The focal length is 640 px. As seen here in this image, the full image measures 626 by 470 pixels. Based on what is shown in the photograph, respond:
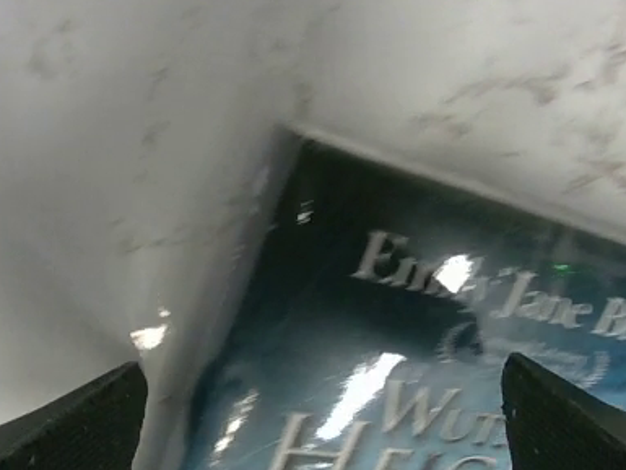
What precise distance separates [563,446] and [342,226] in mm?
59

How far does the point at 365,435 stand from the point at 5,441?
0.080 metres

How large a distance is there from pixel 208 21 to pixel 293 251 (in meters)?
0.047

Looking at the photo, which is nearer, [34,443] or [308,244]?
[34,443]

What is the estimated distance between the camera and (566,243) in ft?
0.489

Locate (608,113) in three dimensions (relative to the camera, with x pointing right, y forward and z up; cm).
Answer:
(7.6, 16.4, 3.1)

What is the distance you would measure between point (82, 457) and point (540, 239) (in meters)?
0.107

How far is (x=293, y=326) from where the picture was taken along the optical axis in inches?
5.23

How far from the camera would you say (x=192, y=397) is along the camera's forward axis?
15.5 cm

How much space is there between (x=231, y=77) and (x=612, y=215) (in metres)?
0.113

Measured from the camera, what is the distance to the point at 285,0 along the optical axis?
13.0 cm

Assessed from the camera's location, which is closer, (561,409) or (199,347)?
(561,409)

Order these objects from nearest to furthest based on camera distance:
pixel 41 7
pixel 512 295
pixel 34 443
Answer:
pixel 34 443 → pixel 41 7 → pixel 512 295

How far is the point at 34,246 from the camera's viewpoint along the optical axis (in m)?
0.131

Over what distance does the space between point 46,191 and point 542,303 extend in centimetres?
11.3

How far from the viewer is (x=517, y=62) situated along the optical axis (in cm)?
15.1

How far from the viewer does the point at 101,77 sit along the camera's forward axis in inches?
4.88

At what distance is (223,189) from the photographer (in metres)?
0.139

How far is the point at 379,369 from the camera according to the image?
0.468 feet

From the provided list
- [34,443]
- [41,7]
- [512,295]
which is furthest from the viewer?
[512,295]

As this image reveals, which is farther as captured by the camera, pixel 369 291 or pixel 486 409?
pixel 486 409

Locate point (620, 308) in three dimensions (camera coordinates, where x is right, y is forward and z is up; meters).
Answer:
(0.078, 0.160, -0.019)

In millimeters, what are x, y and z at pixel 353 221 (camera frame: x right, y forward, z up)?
(8, 131, 2)
